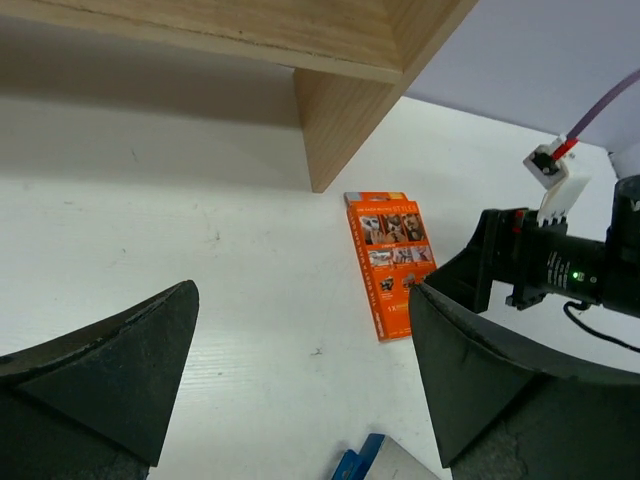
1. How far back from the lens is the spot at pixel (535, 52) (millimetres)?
597 mm
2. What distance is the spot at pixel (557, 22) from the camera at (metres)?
0.55 m
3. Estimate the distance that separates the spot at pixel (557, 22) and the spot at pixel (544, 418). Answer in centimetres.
67 cm
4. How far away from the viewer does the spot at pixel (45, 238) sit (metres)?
0.38 m
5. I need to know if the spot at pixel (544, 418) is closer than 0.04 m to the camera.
No
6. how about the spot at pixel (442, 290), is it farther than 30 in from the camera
No
